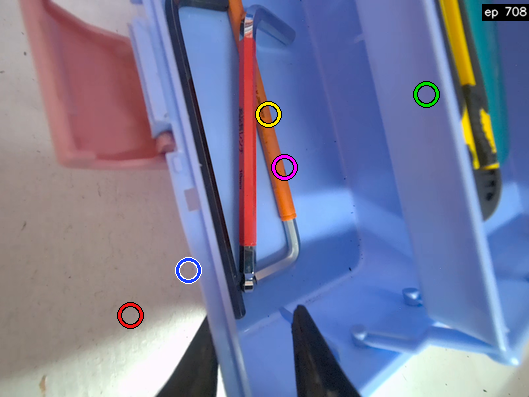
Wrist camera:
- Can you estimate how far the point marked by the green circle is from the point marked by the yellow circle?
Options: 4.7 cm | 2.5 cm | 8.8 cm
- 8.8 cm
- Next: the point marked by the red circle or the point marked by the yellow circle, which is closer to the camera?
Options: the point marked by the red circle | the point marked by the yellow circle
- the point marked by the red circle
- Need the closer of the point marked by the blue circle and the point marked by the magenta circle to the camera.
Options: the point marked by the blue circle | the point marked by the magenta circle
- the point marked by the blue circle
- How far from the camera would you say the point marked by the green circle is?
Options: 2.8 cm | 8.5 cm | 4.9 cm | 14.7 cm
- 8.5 cm
